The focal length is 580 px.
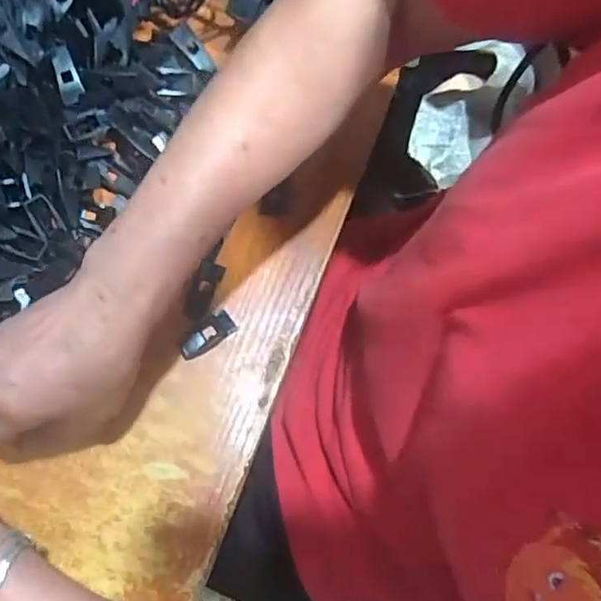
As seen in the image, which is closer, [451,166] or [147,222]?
[147,222]

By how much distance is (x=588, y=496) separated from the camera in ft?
0.765

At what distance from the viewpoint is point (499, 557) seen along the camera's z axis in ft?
0.867

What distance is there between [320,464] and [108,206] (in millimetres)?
254

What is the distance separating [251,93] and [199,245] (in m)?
0.080

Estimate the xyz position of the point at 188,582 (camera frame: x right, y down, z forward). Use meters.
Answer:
(-0.071, 0.178, 0.347)

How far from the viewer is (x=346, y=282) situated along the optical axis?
19.18 inches

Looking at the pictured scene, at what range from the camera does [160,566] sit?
0.348m

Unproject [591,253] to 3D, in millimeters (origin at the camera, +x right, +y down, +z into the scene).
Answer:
(107, -17, 239)

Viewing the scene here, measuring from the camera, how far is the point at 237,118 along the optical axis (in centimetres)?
29.8

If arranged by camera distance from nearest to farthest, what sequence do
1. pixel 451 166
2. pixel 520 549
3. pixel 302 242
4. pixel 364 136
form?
1. pixel 520 549
2. pixel 302 242
3. pixel 364 136
4. pixel 451 166

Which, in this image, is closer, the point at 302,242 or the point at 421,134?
the point at 302,242

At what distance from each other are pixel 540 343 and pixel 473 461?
6.9 cm

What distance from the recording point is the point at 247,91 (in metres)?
0.298

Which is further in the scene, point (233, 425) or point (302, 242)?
point (302, 242)

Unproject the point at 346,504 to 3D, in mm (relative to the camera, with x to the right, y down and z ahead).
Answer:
(31, 149, 423)

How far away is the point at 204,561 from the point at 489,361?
21.0 centimetres

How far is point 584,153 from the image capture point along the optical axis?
0.249 m

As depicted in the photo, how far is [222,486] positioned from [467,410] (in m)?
0.163

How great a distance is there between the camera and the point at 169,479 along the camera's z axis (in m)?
0.366

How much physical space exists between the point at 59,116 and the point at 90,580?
319 millimetres

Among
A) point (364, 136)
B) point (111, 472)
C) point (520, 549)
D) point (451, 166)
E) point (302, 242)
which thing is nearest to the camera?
point (520, 549)

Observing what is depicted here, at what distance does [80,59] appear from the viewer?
415mm
